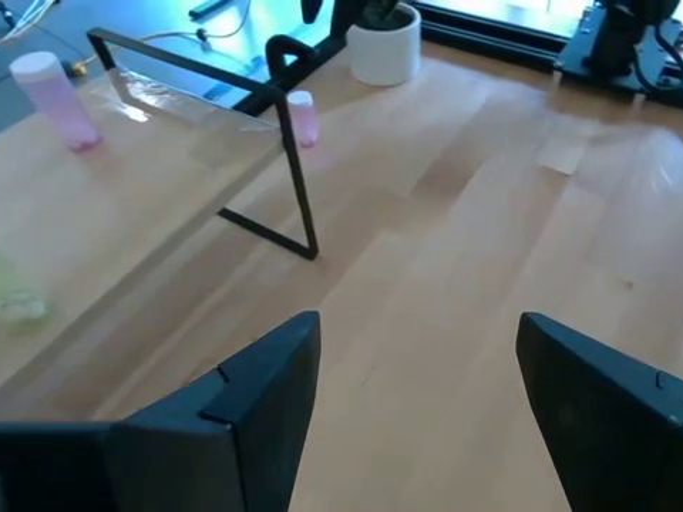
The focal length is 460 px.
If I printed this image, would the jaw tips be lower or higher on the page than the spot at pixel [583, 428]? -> In the image, the jaw tips appear higher than the spot at pixel [583, 428].
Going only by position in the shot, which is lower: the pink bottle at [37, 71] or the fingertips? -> In the shot, the fingertips appear lower than the pink bottle at [37, 71].
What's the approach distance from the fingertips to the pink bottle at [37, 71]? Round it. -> 21 centimetres forward.
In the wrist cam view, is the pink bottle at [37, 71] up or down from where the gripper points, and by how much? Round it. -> Jog 7 centimetres up.
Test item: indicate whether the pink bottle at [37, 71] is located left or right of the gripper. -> Going by the photo, left.
